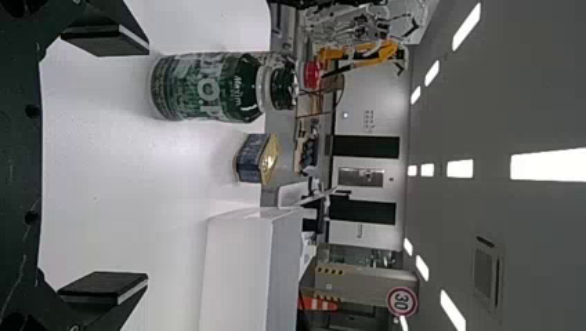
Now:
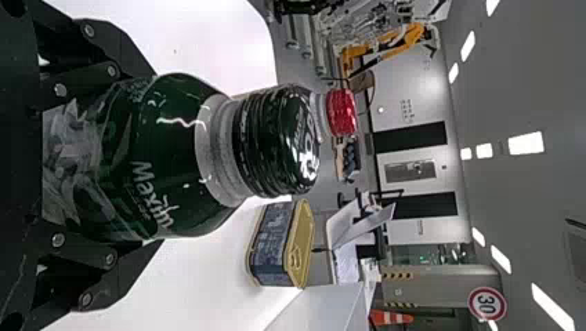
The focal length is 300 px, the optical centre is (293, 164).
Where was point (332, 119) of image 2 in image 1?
[306, 76]
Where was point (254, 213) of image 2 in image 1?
[242, 136]
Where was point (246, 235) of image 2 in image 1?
[236, 145]
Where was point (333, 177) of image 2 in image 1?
[290, 166]
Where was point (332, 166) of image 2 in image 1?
[291, 156]
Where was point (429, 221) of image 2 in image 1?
[368, 226]
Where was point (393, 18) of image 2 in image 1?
[371, 31]
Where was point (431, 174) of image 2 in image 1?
[379, 184]
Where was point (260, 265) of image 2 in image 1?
[243, 164]
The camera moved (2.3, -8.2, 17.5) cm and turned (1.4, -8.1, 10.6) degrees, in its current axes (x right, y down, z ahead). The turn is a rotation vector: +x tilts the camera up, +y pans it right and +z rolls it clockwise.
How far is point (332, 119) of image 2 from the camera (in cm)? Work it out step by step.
Match in image 1: (306, 76)
Lens distortion: small
With the camera's turn undone = (306, 76) rotated by (-1.4, 8.1, -10.6) degrees = (333, 78)
Shift in y = 78 - 119 = -41 px
Pixels from centre = 78 - 164 = -86 px
Depth = (focal length · move down - pixels from centre · move ahead) / shift = (300 · (-8.2) - (-86) · 17.5) / (-41) = (-2460 - (-1505)) / (-41) = -955 / (-41) = 23.3 cm
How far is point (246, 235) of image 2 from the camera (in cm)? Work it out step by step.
Match in image 1: (236, 145)
Lens distortion: small
With the camera's turn undone = (236, 145) rotated by (-1.4, 8.1, -10.6) degrees = (277, 159)
Shift in y = 159 - 235 = -76 px
Pixels from centre = 159 - 164 = -5 px
Depth = (focal length · move down - pixels from centre · move ahead) / shift = (300 · (-8.2) - (-5) · 17.5) / (-76) = (-2460 - (-87.5)) / (-76) = -2372.5 / (-76) = 31.2 cm
